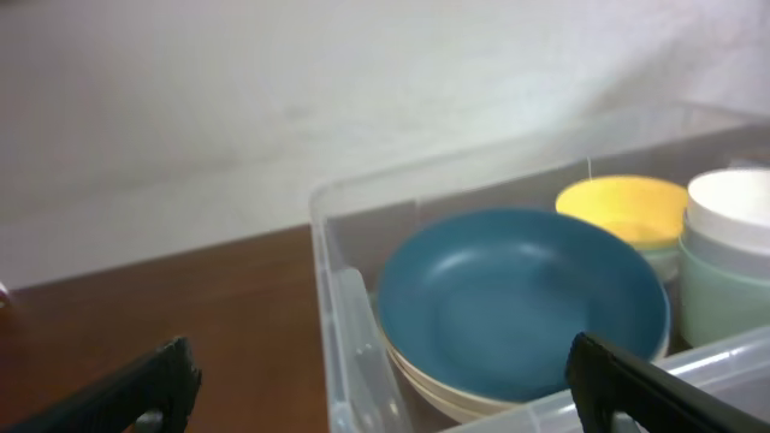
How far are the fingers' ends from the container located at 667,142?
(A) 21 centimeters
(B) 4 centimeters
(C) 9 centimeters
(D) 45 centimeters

D

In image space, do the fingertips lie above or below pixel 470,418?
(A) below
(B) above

B

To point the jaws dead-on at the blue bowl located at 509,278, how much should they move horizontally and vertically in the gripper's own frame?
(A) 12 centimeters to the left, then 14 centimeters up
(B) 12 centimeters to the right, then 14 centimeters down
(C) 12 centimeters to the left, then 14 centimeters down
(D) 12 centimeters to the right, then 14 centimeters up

B

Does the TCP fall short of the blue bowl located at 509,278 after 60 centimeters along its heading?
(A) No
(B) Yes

A

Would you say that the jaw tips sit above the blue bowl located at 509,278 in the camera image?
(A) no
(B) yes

A

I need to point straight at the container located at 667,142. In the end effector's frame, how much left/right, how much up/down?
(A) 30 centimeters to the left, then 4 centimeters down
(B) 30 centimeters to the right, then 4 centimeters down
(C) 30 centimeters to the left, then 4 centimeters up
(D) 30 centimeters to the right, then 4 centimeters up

B

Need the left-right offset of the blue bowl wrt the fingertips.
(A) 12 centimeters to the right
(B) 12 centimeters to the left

A

